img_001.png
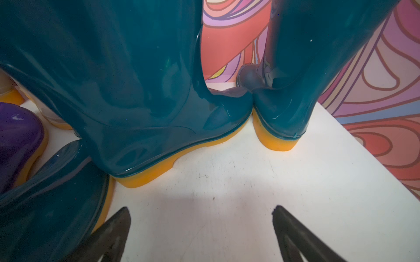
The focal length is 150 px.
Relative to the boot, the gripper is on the left.
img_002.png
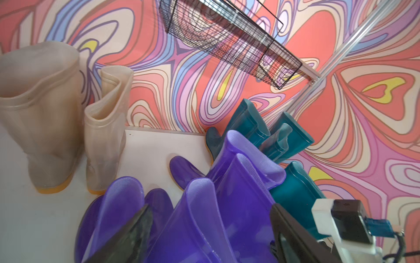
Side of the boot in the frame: left.
